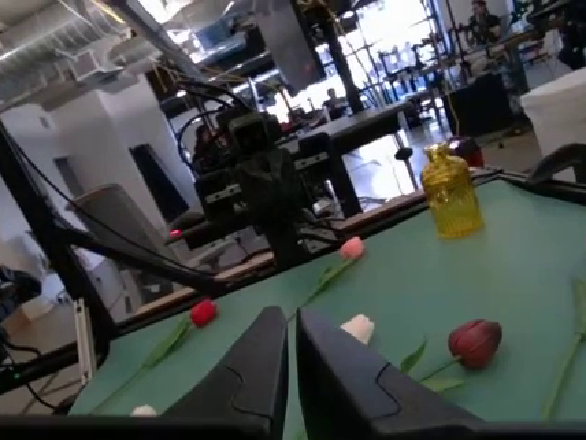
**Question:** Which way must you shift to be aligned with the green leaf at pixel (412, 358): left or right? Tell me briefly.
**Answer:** right

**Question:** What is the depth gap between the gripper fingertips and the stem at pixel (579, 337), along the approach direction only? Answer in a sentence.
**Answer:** I'd say 20.1 cm.

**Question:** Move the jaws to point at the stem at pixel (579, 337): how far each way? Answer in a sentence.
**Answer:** Go 24.5 cm to the right and 13.0 cm down.

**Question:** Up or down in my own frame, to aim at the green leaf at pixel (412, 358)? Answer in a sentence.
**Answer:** Nudge it down.

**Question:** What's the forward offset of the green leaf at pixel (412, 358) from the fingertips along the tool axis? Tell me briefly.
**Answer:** 23.4 cm from the fingertips.

